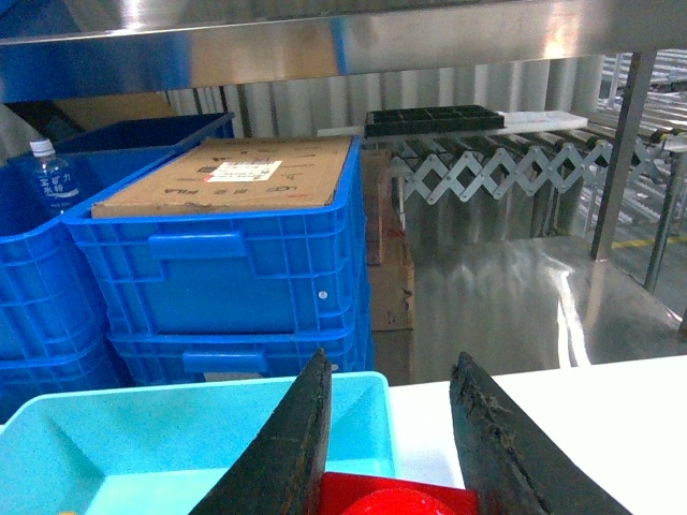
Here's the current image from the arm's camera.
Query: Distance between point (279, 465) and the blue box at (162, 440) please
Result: Approximately 39.5 centimeters.
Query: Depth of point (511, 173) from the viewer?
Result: 137.9 centimeters from the camera.
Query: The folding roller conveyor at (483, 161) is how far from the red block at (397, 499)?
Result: 142.4 centimeters
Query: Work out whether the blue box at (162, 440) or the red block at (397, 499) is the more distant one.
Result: The blue box is the farther one.
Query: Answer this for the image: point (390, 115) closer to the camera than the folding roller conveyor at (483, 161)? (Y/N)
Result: N
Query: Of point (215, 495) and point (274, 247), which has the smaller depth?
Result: Point (215, 495), by the look of it.
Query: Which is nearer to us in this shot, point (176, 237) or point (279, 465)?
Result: Point (279, 465) is the nearer one.
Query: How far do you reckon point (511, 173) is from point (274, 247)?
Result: roughly 112.5 centimeters
